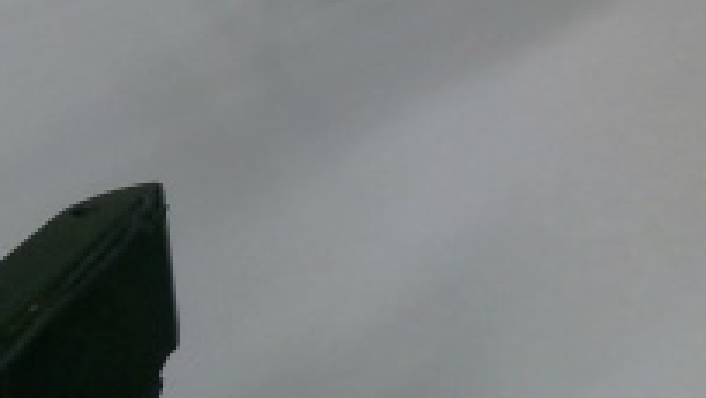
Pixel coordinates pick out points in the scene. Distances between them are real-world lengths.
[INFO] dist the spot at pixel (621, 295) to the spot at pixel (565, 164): 4.1 centimeters
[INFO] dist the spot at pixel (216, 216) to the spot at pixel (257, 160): 2.0 centimeters
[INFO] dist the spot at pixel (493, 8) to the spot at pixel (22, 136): 14.5 centimeters
